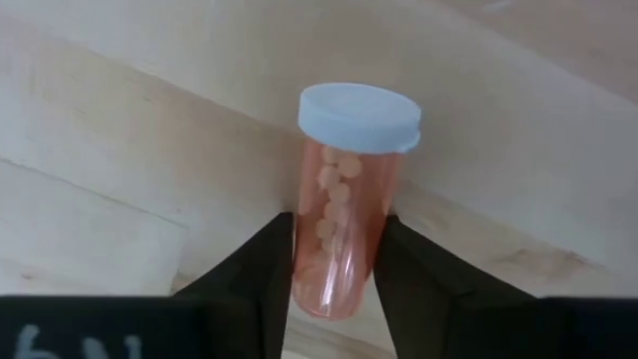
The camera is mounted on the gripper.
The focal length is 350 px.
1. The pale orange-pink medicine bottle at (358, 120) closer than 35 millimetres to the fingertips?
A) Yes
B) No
B) No
